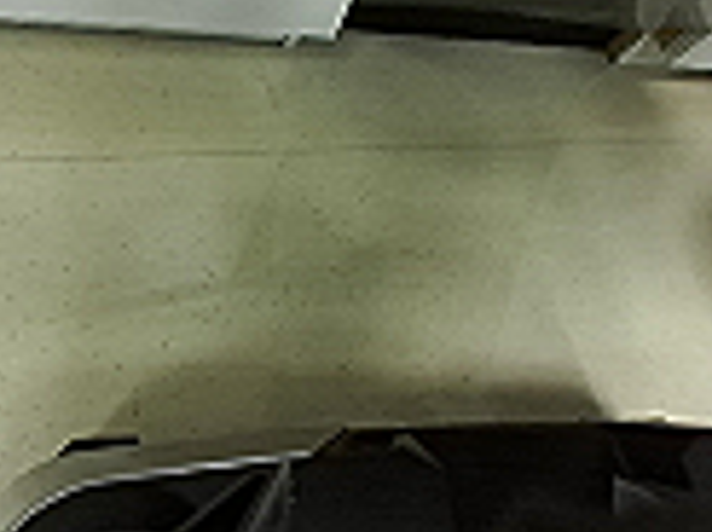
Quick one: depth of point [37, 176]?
56.9 centimetres
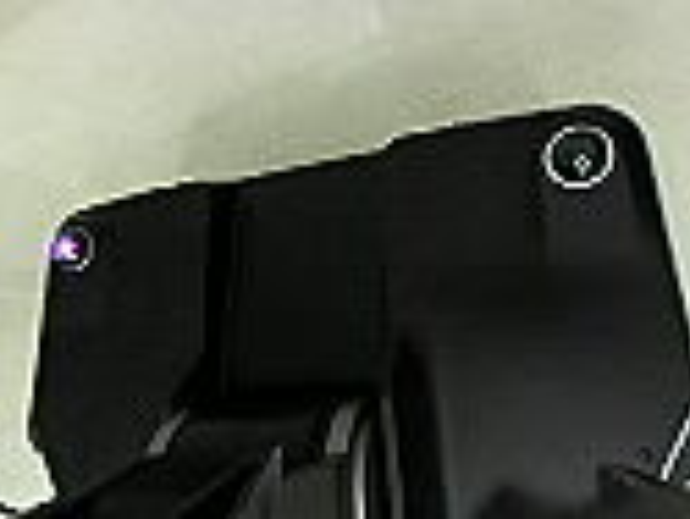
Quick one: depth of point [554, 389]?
37.6 centimetres
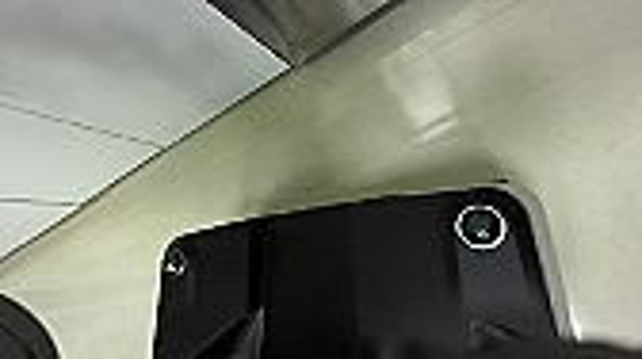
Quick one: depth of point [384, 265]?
46.1 centimetres
